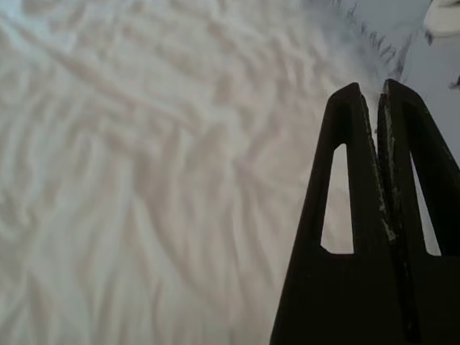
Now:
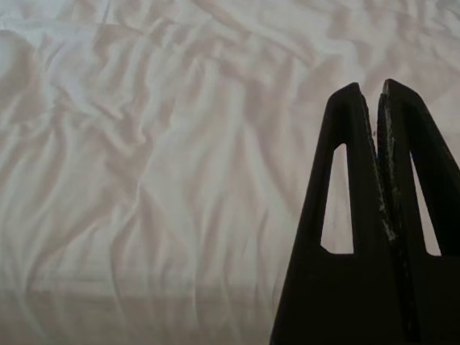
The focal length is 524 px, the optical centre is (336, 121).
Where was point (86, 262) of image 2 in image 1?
out of view
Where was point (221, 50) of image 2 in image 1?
[107, 123]
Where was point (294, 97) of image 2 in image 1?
[183, 166]
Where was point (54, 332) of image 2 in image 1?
out of view
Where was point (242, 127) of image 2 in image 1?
[131, 200]
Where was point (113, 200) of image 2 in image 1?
out of view
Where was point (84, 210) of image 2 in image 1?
out of view
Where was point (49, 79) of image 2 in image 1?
out of view
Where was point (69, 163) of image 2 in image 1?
out of view
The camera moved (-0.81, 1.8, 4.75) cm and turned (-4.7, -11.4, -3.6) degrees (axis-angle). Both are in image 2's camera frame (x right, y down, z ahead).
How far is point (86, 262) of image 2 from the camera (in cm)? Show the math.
Same point in image 1: out of view, so can't triangulate
Estimated depth ~ 40.6 cm
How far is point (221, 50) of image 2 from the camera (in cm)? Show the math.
Same point in image 1: (107, 123)
Lens distortion: small
With the camera's turn undone = (107, 123) rotated by (4.7, 11.4, 3.6) degrees = (224, 71)
Disparity in y = 71 - 50 = 21 px
Pixels from centre = 71 - 121 = -50 px
Depth = (focal length * move down - pixels from centre * move ahead) / disparity = (524 * 1.8 - (-50) * 4.75) / 21 = (943.2 - (-237.5)) / 21 = 1180.7 / 21 = 56.2 cm
